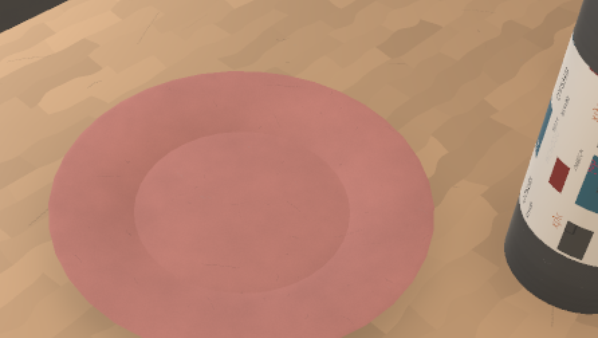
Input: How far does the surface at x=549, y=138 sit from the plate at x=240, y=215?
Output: 18 centimetres
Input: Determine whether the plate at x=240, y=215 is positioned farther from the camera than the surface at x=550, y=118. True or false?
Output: true
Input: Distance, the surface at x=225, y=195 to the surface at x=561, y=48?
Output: 29 centimetres
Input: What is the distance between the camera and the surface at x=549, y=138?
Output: 43 centimetres
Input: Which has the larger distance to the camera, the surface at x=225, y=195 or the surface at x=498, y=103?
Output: the surface at x=498, y=103
